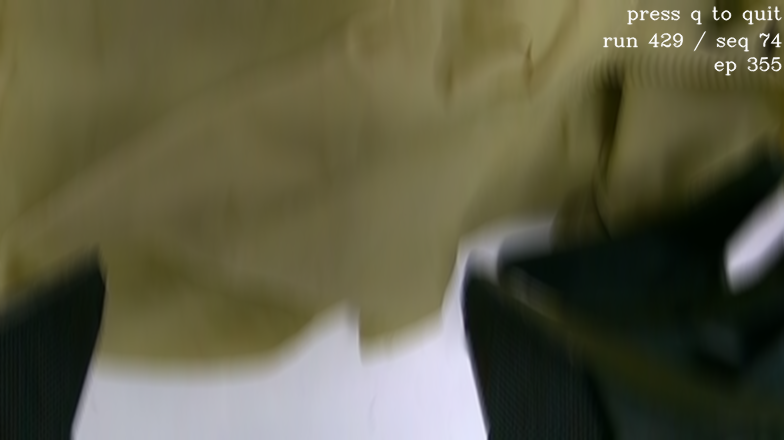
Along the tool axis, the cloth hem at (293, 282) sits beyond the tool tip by 3.9 centimeters.
